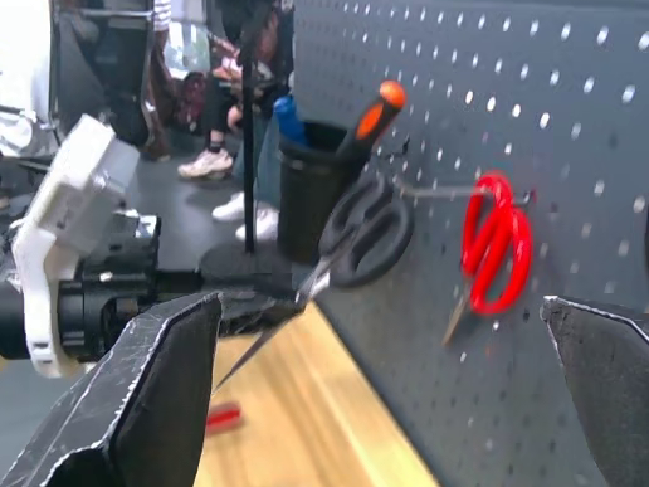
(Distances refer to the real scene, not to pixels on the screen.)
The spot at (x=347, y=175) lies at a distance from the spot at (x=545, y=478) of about 26.8 cm.
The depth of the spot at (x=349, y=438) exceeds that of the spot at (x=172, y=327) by 39.8 cm.
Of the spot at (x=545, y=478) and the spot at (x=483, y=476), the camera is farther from the spot at (x=483, y=476).
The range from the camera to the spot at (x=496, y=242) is 32.2 cm.
